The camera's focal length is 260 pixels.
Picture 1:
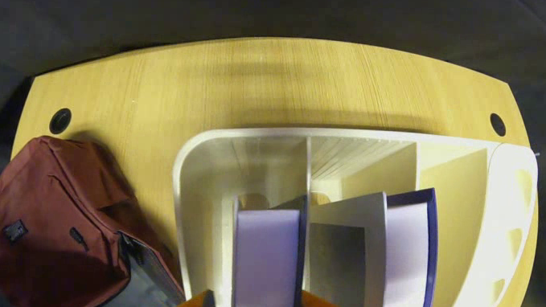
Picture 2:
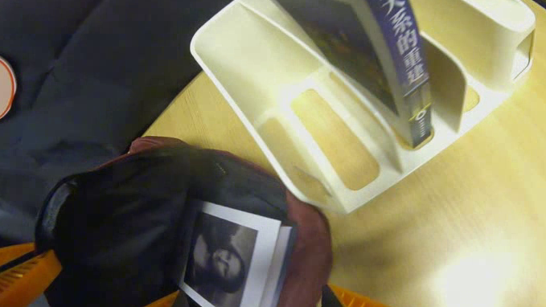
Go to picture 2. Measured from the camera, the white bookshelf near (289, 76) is 37.8 cm away.
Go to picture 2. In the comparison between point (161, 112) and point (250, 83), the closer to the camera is point (250, 83).
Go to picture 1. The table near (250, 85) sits 38.1 cm from the camera.
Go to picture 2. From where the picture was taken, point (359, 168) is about 32.3 cm away.
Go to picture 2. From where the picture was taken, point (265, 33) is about 28.7 cm away.
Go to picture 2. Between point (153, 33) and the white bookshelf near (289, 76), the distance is 28.5 cm.
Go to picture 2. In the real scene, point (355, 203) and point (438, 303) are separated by 18.2 cm, point to point.
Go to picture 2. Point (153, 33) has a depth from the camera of 41.4 cm.
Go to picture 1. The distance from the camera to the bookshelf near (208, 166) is 20.6 cm.
